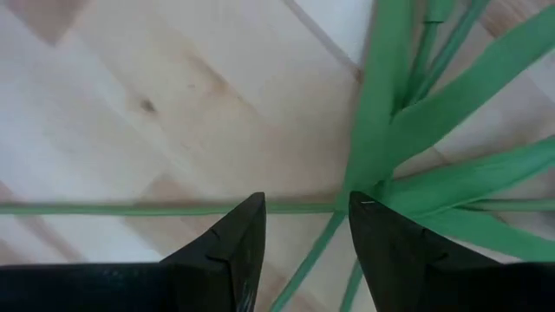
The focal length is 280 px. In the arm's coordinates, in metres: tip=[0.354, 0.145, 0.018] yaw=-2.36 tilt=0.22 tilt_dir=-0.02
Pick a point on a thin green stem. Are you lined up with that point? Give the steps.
Thin green stem: pixel (334, 222)
Spot straight below the gripper: (312, 188)
Error right in the image ~ 0.011 m
Error up in the image ~ -0.016 m
Image right, in the arm's axes = (cos(yaw), sin(yaw)) = (cos(-2.36), sin(-2.36)) = (-0.710, -0.704)
Image up, in the arm's axes = (-sin(yaw), cos(yaw)) = (0.704, -0.710)
Move = error right * image right + error up * image up = 0.011 * (-0.710, -0.704) + (-0.016) * (0.704, -0.710) = (-0.019, 0.004) m
Target = tip + move = (0.354, 0.145) + (-0.019, 0.004) = (0.335, 0.149) m
Length of the move = sqrt((-0.019)**2 + 0.004**2) = 0.019 m
Lined up (within 0.02 m)? 0.019 < 0.02, so yes
